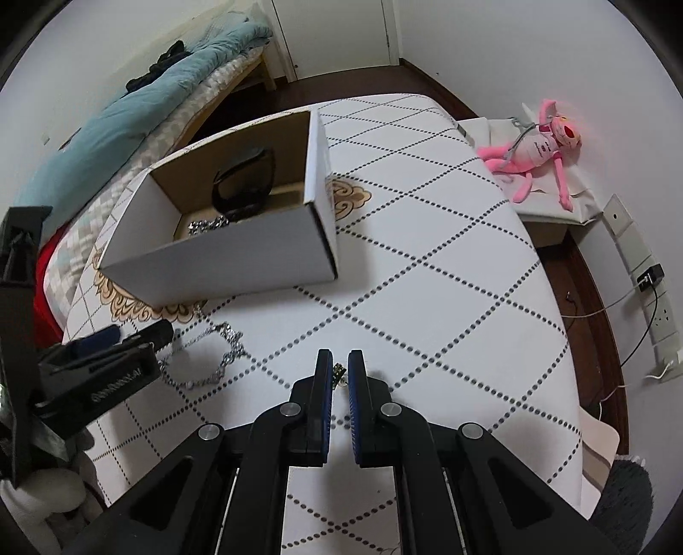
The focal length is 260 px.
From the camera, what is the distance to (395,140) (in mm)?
247

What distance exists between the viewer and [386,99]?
1.009 ft

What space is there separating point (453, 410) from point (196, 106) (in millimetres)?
995

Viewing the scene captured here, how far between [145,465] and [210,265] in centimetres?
17.3

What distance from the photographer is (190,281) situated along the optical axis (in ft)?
0.55

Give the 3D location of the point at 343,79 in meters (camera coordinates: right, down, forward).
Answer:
(0.032, -1.537, 1.476)

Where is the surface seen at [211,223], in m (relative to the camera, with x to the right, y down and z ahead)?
(-0.122, -0.063, 0.224)

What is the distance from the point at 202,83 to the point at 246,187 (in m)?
0.96

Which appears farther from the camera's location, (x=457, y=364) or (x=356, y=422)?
(x=457, y=364)

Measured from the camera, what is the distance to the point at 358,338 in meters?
0.16

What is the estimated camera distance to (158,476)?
40 millimetres

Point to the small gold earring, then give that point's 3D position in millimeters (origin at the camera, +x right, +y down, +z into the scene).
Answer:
(340, 372), at (0, 48, 147)

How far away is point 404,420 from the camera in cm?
6.7

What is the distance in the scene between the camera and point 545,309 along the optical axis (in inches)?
5.41

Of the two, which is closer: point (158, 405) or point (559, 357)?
point (559, 357)

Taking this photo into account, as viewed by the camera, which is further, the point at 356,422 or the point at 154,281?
the point at 154,281

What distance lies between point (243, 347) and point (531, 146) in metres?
0.76

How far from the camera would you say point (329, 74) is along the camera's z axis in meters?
1.60
